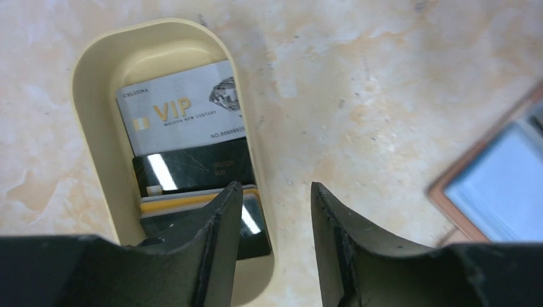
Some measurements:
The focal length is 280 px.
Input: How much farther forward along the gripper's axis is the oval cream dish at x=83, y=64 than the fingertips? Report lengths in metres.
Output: Around 0.066 metres to go.
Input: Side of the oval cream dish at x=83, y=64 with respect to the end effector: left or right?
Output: That's left.
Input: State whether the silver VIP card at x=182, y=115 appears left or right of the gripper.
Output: I'm going with left.
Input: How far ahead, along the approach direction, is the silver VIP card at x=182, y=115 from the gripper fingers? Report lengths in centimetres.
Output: 6.6 centimetres ahead.
